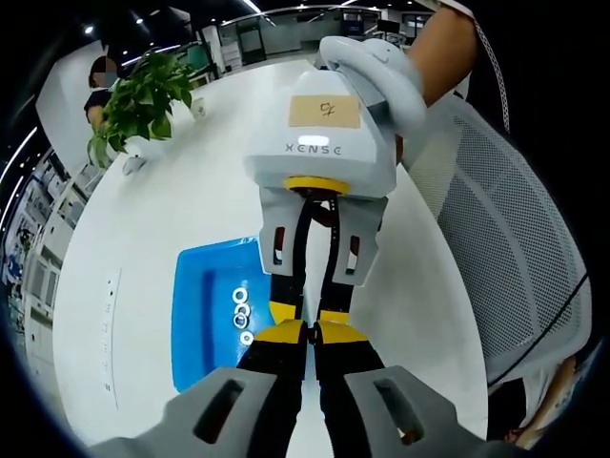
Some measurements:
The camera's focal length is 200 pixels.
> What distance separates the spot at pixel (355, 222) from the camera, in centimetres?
13.0 centimetres
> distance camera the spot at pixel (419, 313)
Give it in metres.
0.191 metres
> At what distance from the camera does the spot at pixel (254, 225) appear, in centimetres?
28.5 centimetres
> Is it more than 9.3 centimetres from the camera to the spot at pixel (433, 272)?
yes
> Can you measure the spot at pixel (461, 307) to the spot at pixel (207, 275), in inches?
13.1 inches
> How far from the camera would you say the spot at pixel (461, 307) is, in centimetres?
18.2 centimetres
